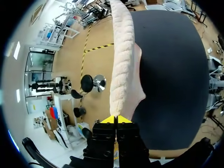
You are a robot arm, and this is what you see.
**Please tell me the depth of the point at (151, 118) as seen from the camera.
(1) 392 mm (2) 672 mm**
(1)

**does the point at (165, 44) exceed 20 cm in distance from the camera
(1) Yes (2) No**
(1)

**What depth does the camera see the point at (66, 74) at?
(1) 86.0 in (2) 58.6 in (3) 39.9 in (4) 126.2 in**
(1)

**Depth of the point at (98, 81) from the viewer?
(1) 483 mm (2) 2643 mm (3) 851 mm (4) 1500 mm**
(4)

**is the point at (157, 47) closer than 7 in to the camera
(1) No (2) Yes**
(1)

